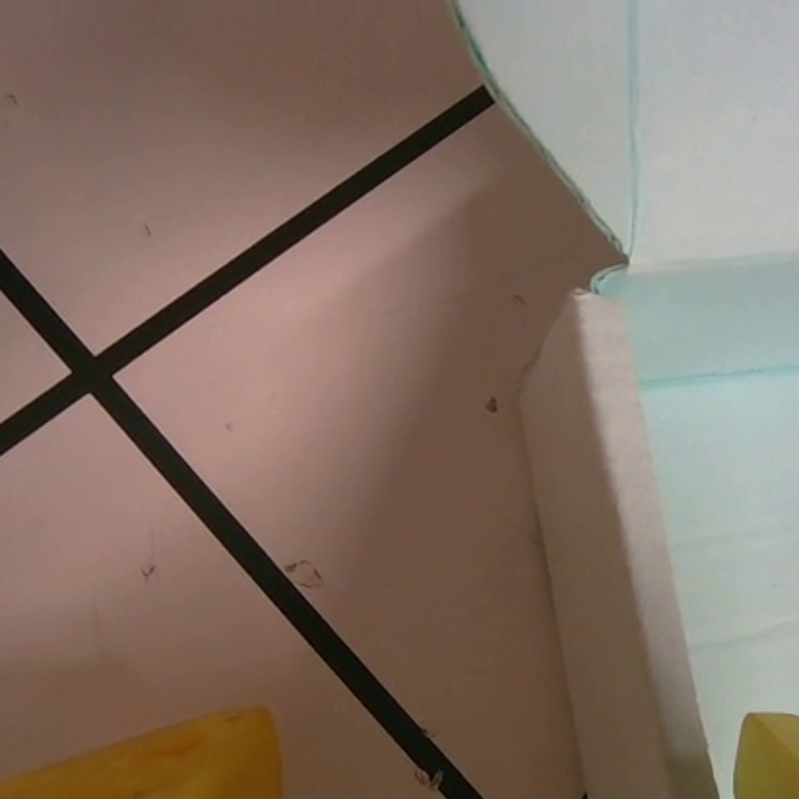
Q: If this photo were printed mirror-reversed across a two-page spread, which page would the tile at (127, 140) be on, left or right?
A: right
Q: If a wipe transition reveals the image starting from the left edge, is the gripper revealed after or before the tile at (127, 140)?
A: after
